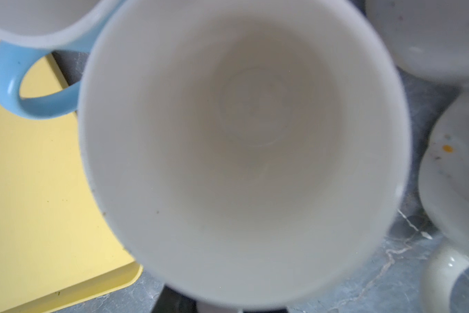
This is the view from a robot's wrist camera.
**Question:** In the camera image, does the handle located at (12, 60) fail to be on the gripper's left?
**Answer:** No.

**Question:** To keep the part of the yellow plastic tray located at (8, 249) in the shot while discarding one half, right or left, which half goes?
**Answer:** Right.

